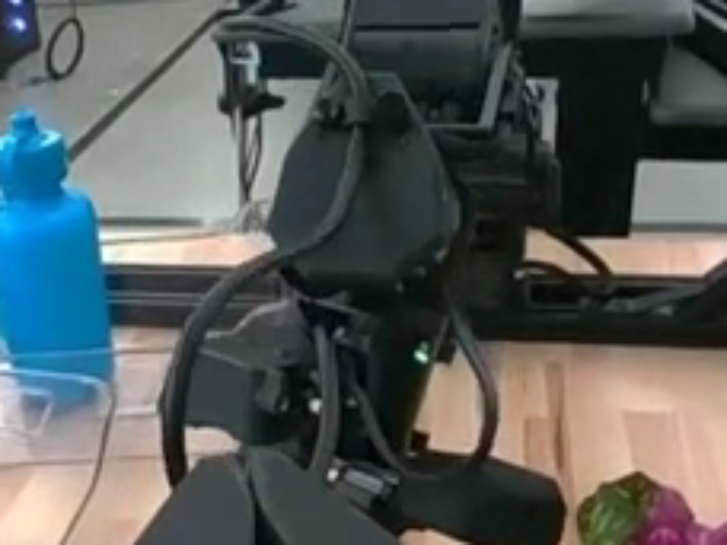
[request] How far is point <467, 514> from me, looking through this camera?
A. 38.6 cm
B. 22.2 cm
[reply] A.
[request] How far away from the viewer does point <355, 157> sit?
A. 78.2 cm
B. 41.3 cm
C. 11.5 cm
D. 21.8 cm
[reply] B.
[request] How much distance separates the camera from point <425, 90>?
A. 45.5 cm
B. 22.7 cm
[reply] A.
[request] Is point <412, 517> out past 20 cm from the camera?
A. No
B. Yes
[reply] B.
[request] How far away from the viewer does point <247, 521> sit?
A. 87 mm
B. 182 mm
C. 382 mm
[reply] A.
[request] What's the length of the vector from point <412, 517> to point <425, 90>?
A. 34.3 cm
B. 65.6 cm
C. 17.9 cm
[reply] C.
